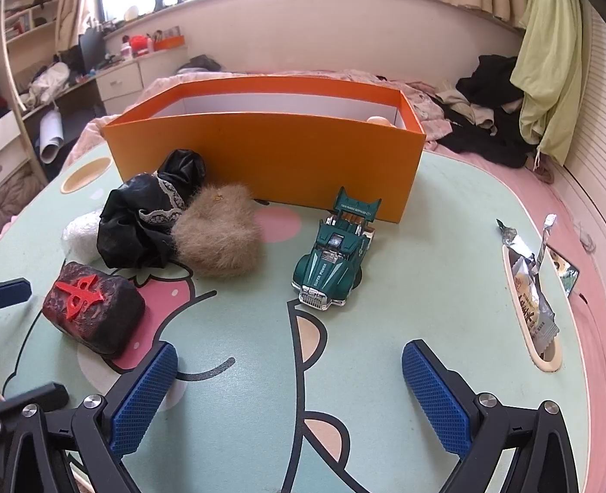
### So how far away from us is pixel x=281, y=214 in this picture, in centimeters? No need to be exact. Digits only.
21

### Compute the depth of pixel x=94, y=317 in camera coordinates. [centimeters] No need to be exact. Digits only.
11

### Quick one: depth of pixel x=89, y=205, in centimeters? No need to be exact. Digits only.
23

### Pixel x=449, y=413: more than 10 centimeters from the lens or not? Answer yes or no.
No

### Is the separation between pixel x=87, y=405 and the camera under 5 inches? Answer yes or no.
Yes

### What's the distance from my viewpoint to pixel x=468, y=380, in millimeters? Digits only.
116

